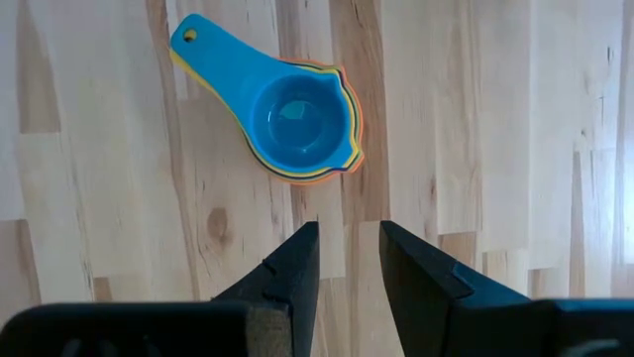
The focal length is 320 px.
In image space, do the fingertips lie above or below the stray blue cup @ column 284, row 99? below
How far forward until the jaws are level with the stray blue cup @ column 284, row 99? 5.1 inches
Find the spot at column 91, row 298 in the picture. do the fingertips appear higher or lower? higher
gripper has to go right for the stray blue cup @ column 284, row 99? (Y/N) N
